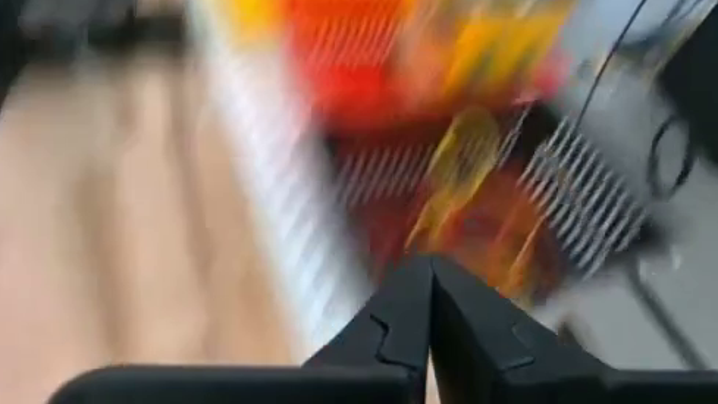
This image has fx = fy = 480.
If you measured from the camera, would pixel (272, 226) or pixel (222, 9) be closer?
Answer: pixel (272, 226)
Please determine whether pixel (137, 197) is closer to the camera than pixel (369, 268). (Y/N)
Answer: N
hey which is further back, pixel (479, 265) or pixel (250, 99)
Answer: pixel (250, 99)
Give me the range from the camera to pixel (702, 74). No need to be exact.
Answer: 1952 millimetres
